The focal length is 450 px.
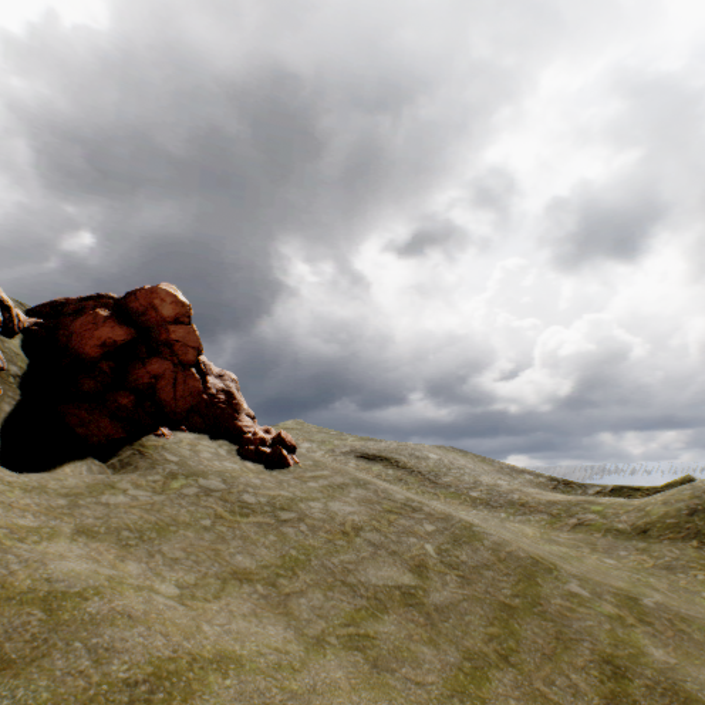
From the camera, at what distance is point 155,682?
8.08 m

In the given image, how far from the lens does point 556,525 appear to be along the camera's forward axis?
106 feet

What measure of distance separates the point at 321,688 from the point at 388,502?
1234 centimetres

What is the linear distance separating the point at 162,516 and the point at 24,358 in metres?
11.0

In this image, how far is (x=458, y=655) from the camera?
12.2 m

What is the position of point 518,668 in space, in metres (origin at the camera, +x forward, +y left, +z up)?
(12.14, -4.57, -8.72)

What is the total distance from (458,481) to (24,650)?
37.9 meters

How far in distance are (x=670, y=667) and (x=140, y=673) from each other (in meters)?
14.6

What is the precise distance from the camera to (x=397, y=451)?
49762 millimetres

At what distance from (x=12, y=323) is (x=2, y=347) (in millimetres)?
1804

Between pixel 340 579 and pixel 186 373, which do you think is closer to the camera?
pixel 340 579

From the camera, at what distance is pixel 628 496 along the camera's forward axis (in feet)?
171

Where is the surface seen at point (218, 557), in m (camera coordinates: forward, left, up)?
(14.20, 4.06, -6.35)

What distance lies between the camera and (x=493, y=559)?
17825 mm

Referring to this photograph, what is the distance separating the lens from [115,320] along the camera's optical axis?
24.5 metres

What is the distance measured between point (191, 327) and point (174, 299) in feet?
5.86

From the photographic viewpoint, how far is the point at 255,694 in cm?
866

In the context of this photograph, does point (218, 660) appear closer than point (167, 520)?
Yes

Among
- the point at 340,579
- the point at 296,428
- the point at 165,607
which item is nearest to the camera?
the point at 165,607

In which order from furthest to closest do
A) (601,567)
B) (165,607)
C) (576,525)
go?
1. (576,525)
2. (601,567)
3. (165,607)

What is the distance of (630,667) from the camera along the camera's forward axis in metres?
12.6

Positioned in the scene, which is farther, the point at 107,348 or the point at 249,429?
the point at 249,429

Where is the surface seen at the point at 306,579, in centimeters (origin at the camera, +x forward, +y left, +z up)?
(1435, 140, -717)
